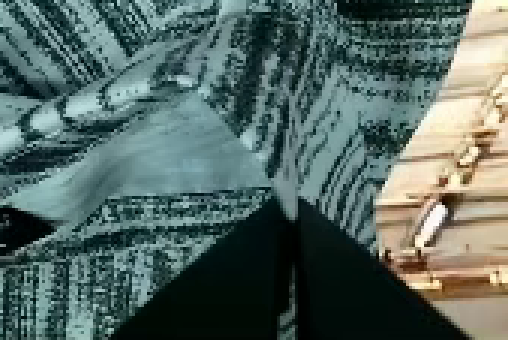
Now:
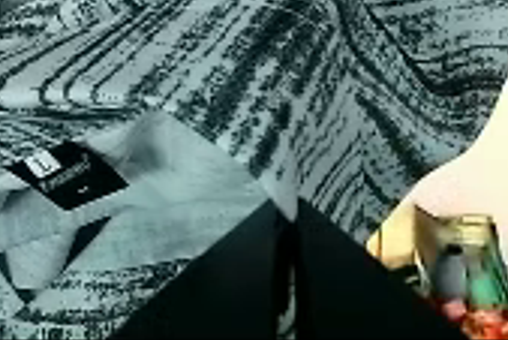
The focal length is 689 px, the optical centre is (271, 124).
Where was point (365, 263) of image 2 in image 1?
on the gripper
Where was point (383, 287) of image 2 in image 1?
on the gripper
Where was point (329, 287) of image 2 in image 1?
on the gripper
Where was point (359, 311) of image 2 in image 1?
on the gripper
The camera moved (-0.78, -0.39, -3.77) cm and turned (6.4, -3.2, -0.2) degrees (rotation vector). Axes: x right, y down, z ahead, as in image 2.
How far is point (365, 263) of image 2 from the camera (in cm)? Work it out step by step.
In image 1: it moves with the camera, so can't triangulate
Depth ~ 10.8 cm
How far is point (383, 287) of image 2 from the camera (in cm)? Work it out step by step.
In image 1: it moves with the camera, so can't triangulate
Depth ~ 9.7 cm
